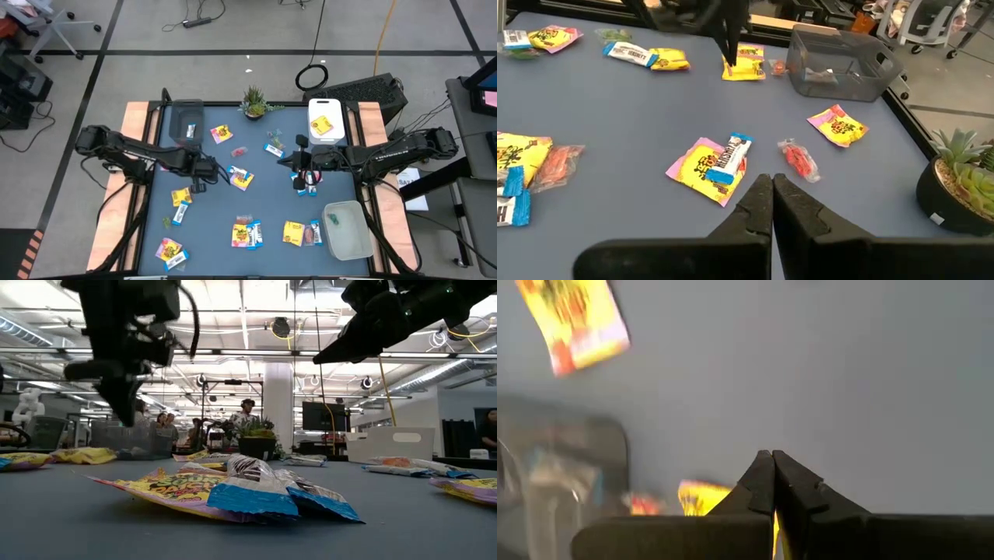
As the crow flies, the yellow packet located at (701, 498) to the spot at pixel (940, 356) is 17 centimetres.
In terms of distance to the camera, between the spot at pixel (940, 356) and the spot at pixel (670, 501) the larger belongs to the spot at pixel (670, 501).
As the crow flies, the spot at pixel (531, 470) to the spot at pixel (861, 389) is 24 centimetres.
